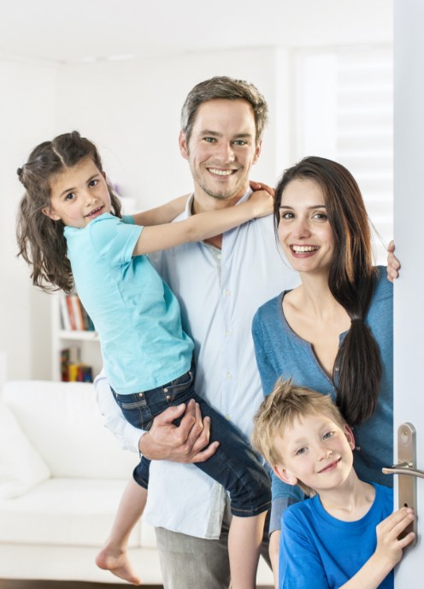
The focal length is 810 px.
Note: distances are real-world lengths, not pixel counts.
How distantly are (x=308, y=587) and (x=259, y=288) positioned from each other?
72cm

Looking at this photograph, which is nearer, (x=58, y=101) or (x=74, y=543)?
(x=74, y=543)

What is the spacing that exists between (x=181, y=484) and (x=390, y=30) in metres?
3.76

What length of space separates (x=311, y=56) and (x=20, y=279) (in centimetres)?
249

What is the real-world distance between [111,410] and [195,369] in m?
0.26

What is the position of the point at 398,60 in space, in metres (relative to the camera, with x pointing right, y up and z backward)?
(0.33, 0.41, -1.41)

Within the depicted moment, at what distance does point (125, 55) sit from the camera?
5.56m

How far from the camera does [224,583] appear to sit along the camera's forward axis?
1.99 metres

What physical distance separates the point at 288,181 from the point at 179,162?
3.89m

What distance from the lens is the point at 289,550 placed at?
5.12 feet

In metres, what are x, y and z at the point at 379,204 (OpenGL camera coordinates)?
(1.11, 0.59, -5.31)

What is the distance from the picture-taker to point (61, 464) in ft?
13.4

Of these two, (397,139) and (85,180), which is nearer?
(397,139)

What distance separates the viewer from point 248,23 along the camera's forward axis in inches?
186

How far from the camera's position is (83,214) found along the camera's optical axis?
197 cm

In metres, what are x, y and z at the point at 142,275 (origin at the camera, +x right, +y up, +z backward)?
(-0.17, 0.05, -1.94)

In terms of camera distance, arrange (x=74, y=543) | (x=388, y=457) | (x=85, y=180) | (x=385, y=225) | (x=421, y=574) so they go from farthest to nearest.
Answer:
(x=385, y=225) → (x=74, y=543) → (x=85, y=180) → (x=388, y=457) → (x=421, y=574)

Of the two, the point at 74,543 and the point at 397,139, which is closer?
the point at 397,139

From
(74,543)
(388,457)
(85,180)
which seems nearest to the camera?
(388,457)

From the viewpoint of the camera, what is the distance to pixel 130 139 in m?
5.57

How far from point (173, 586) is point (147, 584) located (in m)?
1.68

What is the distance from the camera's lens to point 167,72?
5.49 m

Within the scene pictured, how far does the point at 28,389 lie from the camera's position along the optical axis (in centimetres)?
418
